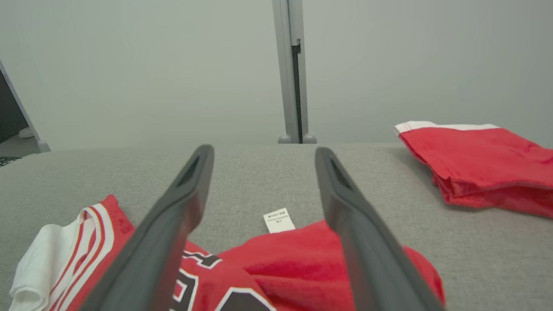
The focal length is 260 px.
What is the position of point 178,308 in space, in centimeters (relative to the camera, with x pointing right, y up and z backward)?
(-5.6, -8.6, -14.7)

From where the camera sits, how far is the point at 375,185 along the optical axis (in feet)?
1.021

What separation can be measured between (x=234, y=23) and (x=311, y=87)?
0.249 metres

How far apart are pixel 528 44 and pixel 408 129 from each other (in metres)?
0.432

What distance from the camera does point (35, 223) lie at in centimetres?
30.5

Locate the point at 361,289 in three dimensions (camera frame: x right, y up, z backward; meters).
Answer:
(0.021, -0.033, -0.066)

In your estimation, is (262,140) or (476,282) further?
(262,140)

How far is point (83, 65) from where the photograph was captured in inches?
29.14

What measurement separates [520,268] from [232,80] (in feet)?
2.102

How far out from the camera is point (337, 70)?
2.036ft

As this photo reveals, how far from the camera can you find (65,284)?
0.209 meters

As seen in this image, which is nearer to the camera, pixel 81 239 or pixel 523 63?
pixel 81 239

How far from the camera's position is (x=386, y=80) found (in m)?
0.612

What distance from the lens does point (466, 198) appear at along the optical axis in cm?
25.6

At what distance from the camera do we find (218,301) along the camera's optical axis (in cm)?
15.6

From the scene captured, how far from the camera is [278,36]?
0.606 meters

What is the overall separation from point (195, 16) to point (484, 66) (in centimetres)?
68.1

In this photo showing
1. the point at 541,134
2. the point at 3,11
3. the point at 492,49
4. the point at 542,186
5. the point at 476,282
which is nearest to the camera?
the point at 476,282

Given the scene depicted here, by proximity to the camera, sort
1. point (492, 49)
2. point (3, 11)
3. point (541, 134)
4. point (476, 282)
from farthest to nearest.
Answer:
point (3, 11)
point (541, 134)
point (492, 49)
point (476, 282)

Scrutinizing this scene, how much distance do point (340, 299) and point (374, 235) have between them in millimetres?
104

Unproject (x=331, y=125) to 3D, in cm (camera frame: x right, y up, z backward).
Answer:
(14.5, 8.3, -69.7)

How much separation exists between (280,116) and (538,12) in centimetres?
58.8

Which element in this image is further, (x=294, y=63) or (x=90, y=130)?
(x=90, y=130)
